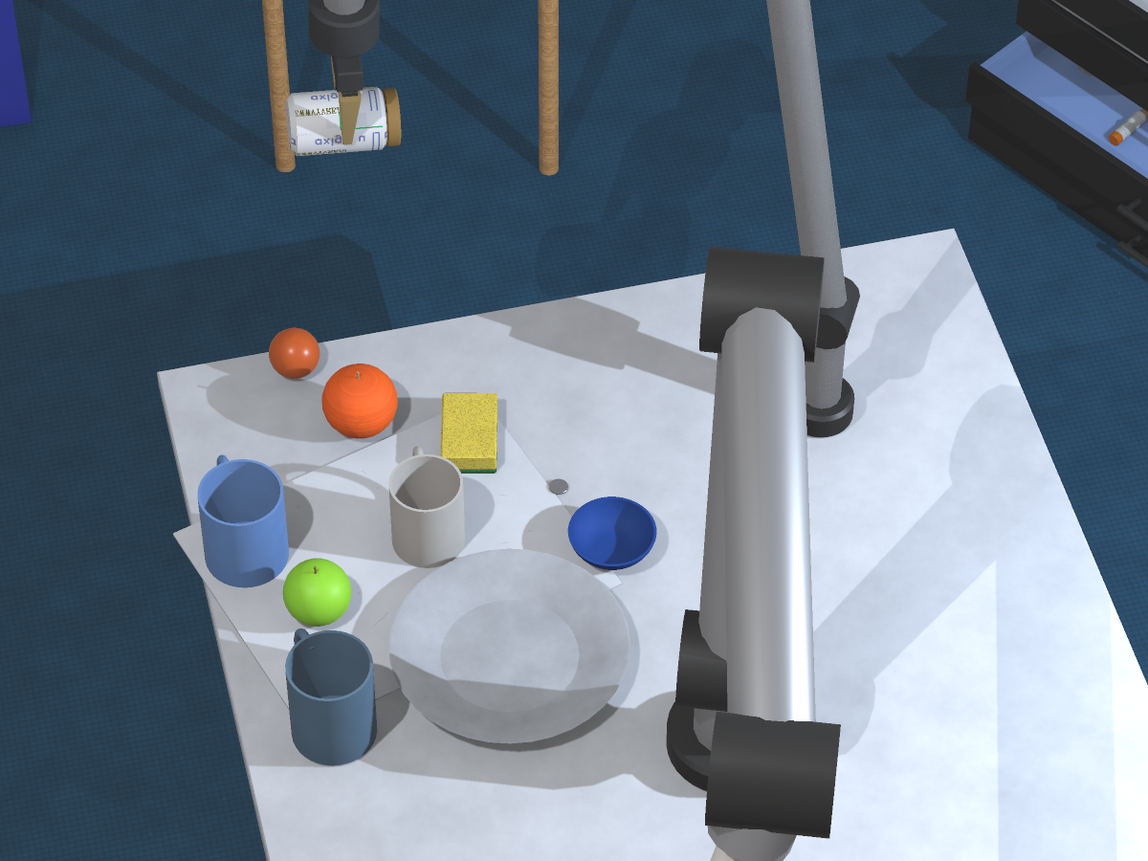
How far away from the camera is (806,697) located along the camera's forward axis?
3178 mm

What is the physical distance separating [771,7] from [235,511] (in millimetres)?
824

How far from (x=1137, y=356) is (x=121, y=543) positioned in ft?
4.652

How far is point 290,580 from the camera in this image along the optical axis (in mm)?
3855

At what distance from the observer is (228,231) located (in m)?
5.247

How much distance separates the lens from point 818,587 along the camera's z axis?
3.925 metres

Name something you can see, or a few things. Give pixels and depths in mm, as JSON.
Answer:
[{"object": "mug", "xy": [243, 522], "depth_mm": 3970}]

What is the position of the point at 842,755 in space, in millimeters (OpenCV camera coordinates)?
(275, 333, 3787)

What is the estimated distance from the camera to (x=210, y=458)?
4.036 meters

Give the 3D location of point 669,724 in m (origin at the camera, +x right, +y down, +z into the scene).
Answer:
(0.097, 0.300, 3.770)

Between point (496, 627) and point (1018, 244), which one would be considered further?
point (1018, 244)

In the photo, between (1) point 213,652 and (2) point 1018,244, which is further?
(2) point 1018,244

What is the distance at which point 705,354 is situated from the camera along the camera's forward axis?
4135 millimetres

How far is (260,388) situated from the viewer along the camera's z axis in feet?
13.452

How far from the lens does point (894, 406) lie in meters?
4.087

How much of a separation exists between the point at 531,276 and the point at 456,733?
151.7 cm

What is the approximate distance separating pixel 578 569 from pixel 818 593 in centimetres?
25.7

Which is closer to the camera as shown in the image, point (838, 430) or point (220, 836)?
point (838, 430)
